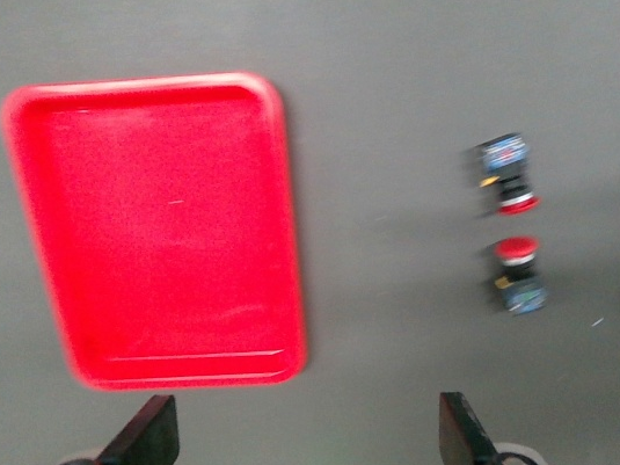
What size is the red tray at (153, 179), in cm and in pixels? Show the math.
Real size ~ 33.8 cm
Edges: (139, 79), (167, 386)
Size in the image = sqrt((167 - 139)**2 + (386 - 79)**2) = 308 px
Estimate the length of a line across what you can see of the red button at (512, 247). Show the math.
Real size ~ 4.3 cm
Edges: (495, 250), (537, 245)
Size in the image = sqrt((537 - 495)**2 + (250 - 245)**2) = 42 px
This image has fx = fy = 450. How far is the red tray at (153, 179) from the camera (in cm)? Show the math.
Depth = focal length * real size / size in the image = 450 * 33.8 / 308 = 49.4 cm
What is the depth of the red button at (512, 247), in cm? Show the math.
Depth = focal length * real size / size in the image = 450 * 4.3 / 42 = 46.1 cm
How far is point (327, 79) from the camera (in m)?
0.44
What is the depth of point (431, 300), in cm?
50.7
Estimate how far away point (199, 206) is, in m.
0.48
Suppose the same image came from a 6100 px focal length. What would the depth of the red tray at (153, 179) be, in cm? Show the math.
Depth = focal length * real size / size in the image = 6100 * 33.8 / 308 = 669.4 cm
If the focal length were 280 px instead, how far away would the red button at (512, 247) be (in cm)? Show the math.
Depth = focal length * real size / size in the image = 280 * 4.3 / 42 = 28.7 cm
